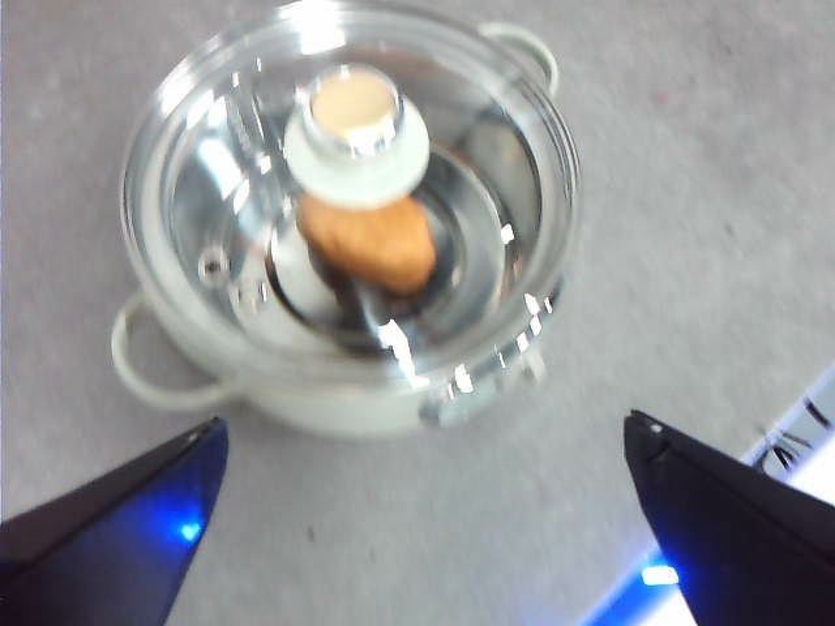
If a scanner moves across this frame right to left, which of the pot handle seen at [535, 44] or the lid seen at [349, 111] gets scanned earlier? Answer: the pot handle
Switching this landscape shot to portrait by rotating it 90 degrees to the right, is the pot handle above or below the lid? Answer: below
